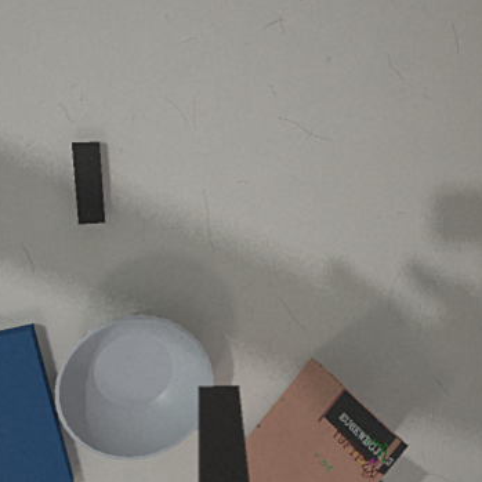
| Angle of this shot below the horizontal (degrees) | 70 degrees |
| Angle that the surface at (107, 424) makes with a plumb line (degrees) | 43 degrees |
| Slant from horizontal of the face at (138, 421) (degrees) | 41 degrees |
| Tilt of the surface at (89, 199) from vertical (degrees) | 90 degrees |
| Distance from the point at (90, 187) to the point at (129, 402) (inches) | 7 in |
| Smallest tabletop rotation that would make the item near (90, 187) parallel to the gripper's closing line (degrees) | 89 degrees |
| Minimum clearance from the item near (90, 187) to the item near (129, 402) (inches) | 3 in |
